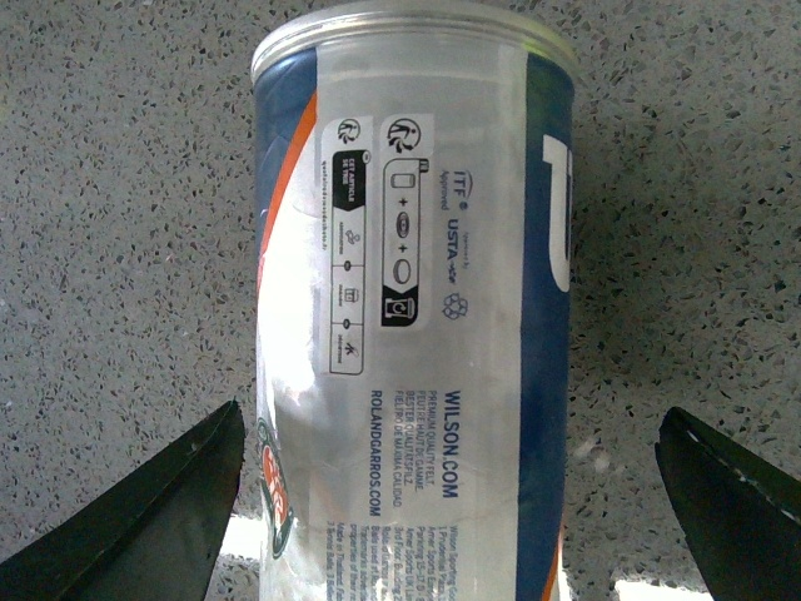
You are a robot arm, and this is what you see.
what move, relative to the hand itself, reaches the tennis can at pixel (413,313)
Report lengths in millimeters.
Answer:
6 to the left / 27 up / 4 back
